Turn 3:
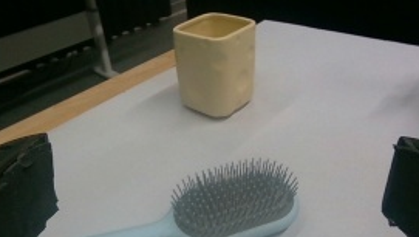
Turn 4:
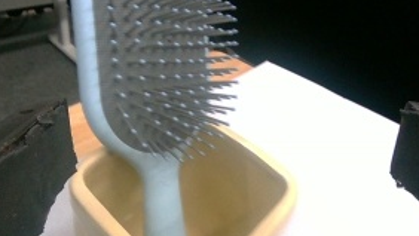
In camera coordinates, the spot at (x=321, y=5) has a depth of 28.1in.
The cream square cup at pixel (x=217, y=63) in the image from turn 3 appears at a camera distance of 15.6in.
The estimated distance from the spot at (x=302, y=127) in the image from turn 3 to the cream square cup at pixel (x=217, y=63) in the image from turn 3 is 5.3in.
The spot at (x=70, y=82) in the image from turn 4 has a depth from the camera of 56.7in.
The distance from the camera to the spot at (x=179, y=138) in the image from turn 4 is 6.1in.
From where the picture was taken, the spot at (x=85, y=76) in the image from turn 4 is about 5.0in away.
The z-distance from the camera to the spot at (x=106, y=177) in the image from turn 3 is 14.3in.
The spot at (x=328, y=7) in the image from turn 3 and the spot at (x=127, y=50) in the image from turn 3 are 66.4in apart.
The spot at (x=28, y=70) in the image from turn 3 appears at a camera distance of 81.6in.
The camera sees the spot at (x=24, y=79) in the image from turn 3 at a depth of 80.7in.
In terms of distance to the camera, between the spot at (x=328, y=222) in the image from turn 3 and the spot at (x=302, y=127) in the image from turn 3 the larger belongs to the spot at (x=302, y=127) in the image from turn 3.
